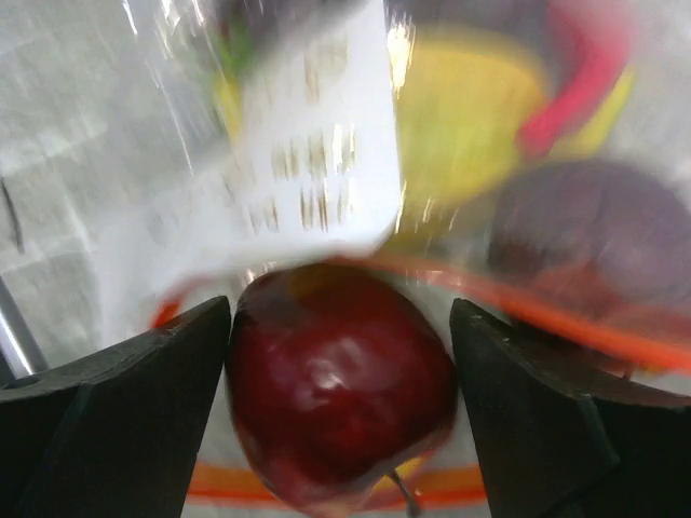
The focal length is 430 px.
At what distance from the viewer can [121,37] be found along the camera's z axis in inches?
9.34

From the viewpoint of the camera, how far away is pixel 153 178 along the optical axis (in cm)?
21.9

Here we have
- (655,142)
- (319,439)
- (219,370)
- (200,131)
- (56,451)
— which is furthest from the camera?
(200,131)

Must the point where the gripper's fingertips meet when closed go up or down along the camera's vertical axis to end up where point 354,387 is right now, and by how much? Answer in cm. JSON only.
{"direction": "down", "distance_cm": 1.8}

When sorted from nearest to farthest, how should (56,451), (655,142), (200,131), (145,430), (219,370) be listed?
(56,451), (145,430), (219,370), (655,142), (200,131)

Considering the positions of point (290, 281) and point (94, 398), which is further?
point (290, 281)

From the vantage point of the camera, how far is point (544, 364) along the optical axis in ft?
0.29

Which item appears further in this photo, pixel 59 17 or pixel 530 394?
pixel 59 17

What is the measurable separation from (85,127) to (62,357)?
0.12 metres

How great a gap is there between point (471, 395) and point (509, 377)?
34 millimetres

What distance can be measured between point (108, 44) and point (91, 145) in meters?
0.06

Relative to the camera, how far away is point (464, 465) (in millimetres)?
172

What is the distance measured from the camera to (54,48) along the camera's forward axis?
24.4cm

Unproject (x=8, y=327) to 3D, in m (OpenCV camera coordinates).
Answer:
(-0.180, 0.037, 0.219)

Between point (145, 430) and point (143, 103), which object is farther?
point (143, 103)

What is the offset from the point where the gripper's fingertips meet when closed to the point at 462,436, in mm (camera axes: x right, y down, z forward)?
(50, 56, 25)

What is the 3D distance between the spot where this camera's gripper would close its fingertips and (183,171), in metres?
0.12

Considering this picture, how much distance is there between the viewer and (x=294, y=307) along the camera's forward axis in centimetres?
13.7

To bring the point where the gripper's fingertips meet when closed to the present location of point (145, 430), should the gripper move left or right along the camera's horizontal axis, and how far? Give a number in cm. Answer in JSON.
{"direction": "left", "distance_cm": 4.1}

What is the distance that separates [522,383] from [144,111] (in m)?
0.23

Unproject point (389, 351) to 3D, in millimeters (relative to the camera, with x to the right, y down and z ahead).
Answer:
(10, 28, 125)

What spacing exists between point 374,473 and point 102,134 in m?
0.22

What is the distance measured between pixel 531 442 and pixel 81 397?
0.08m

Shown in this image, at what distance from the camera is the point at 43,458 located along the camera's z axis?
0.06 metres

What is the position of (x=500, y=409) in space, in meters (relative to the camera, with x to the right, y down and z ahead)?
(0.035, 0.036, 0.100)

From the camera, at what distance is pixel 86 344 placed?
0.689 ft

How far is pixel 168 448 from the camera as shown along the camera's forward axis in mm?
103
